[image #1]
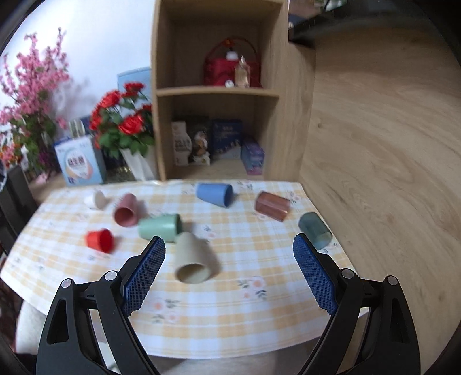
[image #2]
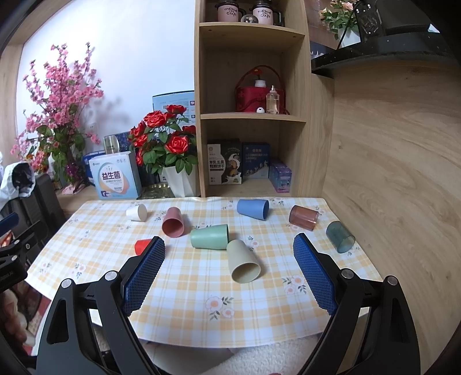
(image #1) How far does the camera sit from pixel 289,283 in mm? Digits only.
340

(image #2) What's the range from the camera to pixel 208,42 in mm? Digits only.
594

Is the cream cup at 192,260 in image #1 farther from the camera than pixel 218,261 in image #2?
Nope.

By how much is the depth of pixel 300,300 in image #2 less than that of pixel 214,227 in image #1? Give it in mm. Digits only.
158

